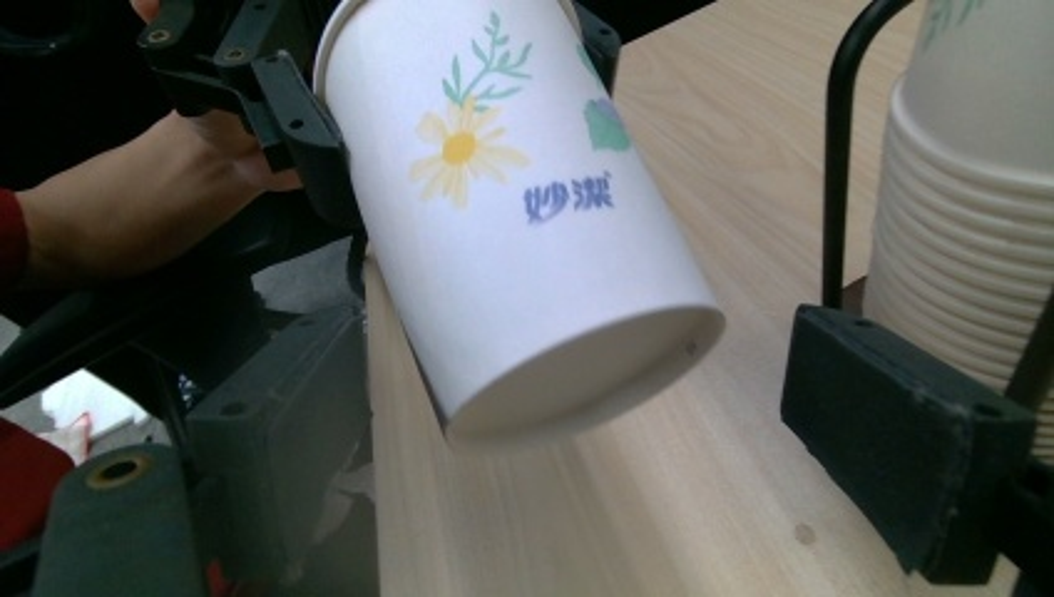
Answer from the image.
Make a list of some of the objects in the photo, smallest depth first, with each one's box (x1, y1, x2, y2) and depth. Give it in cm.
black wire cup holder: [781, 0, 1054, 597]; 7.8 cm
stack of paper cups: [865, 0, 1054, 391]; 12.1 cm

